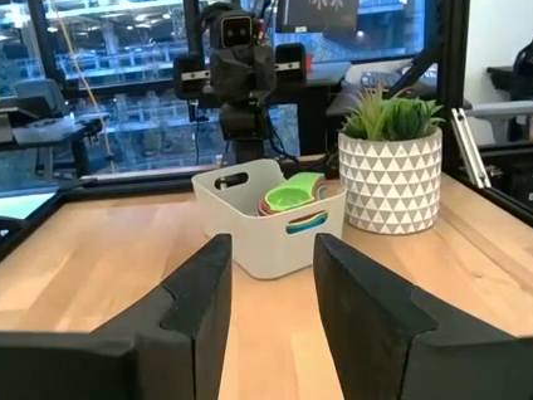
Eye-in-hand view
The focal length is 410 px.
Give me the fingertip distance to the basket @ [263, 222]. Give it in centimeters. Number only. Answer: 32
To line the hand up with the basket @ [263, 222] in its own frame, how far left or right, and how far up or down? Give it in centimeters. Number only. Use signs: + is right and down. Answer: [2, 14]
